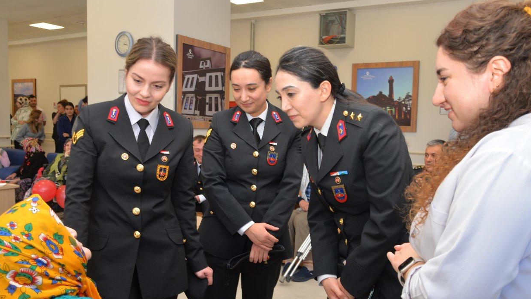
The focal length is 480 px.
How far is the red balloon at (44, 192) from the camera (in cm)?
614.8
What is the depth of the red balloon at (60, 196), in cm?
608.0
